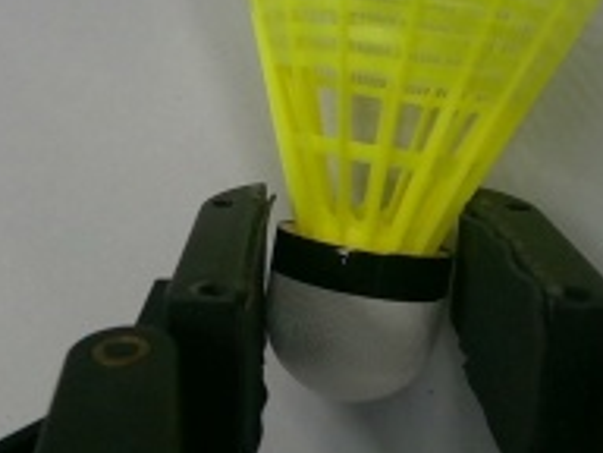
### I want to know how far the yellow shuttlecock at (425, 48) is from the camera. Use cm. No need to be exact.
roughly 7 centimeters

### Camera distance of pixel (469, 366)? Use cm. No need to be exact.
roughly 9 centimeters

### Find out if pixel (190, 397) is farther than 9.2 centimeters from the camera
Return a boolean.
false

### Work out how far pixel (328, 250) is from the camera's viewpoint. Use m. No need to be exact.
roughly 0.08 meters

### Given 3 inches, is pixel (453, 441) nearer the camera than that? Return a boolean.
false

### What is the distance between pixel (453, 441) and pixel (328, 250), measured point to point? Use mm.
roughly 52 millimeters

